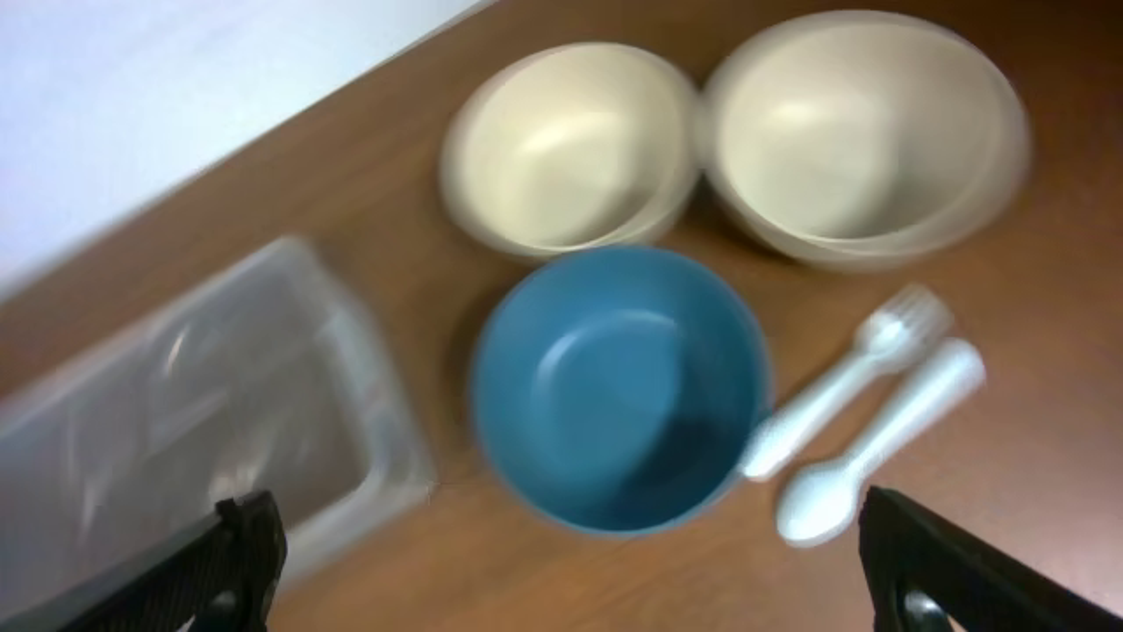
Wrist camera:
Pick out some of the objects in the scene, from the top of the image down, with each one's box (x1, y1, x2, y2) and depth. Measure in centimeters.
cream bowl: [702, 11, 1028, 269], 41.0 cm
cream bowl: [442, 42, 698, 258], 46.2 cm
clear plastic container: [0, 239, 433, 621], 45.6 cm
blue bowl: [470, 248, 770, 535], 38.2 cm
white plastic fork: [742, 284, 953, 481], 35.1 cm
white plastic spoon: [776, 339, 984, 548], 32.7 cm

